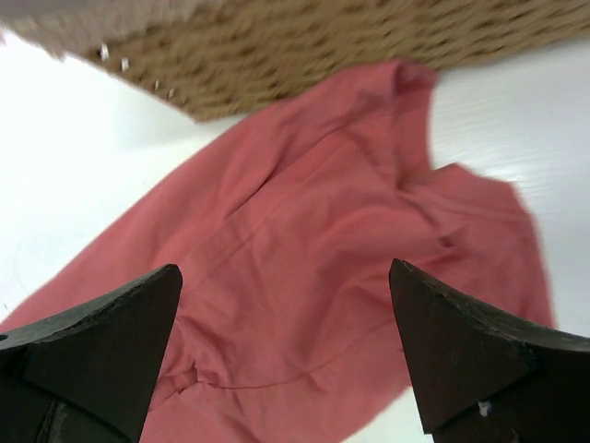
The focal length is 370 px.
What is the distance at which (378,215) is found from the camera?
256mm

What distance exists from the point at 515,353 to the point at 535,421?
1.2 cm

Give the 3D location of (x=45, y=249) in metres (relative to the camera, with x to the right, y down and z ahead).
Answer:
(-0.227, 0.023, 0.326)

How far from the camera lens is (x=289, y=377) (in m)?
0.27

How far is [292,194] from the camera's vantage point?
270mm

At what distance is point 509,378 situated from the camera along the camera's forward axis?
67 millimetres

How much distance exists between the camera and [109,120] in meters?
0.32

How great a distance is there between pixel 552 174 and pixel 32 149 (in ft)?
1.40

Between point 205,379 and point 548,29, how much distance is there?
0.33m

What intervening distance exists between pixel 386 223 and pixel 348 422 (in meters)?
0.14

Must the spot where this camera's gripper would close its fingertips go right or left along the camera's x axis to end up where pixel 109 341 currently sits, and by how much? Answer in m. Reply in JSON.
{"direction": "left", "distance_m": 0.044}

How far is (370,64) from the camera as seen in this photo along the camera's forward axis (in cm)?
23.1

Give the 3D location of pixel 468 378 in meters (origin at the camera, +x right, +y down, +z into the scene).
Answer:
(0.039, 0.035, 0.082)

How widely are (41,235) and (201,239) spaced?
0.16m

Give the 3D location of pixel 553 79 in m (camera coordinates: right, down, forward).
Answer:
(0.170, -0.096, 0.239)

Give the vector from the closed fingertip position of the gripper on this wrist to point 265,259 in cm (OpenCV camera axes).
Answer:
(-1.9, 0.8, 12.5)

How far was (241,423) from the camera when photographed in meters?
0.27

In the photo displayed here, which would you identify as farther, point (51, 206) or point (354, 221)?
point (51, 206)

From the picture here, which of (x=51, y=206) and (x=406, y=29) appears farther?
(x=51, y=206)

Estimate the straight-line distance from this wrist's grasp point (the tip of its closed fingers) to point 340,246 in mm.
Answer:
119

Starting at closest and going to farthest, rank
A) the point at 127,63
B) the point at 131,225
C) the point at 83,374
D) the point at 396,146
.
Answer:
the point at 83,374 < the point at 127,63 < the point at 396,146 < the point at 131,225

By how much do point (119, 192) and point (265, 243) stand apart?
0.460 ft

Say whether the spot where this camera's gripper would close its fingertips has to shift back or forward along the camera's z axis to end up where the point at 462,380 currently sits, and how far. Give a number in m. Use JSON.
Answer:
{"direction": "back", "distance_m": 0.063}

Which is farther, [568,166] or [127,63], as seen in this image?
[568,166]

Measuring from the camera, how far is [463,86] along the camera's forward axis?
0.826 ft

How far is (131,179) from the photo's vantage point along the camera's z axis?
0.31 m

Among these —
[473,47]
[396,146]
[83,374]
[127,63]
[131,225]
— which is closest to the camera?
[83,374]
